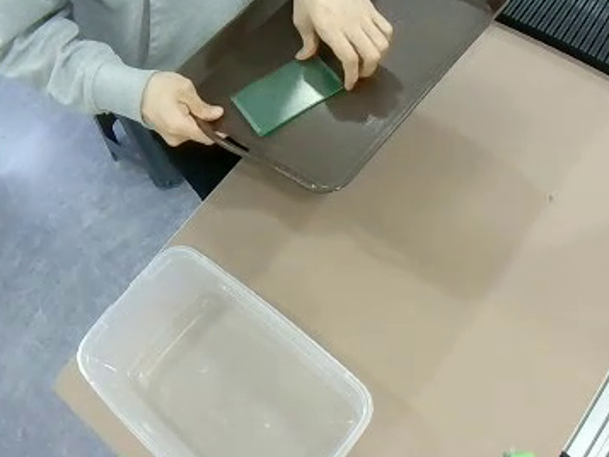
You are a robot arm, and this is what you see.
Distance, the spot at (43, 101) to the brown desk at pixel (522, 254)? 202.8 cm.
What's the camera's distance to the brown desk at pixel (522, 254)? 78.5 cm.
Is it the spot at (43, 46) or the spot at (517, 43) that's closer to the camera? The spot at (43, 46).
Work out how far the spot at (43, 46) is from the spot at (517, 43). 71.9 cm.
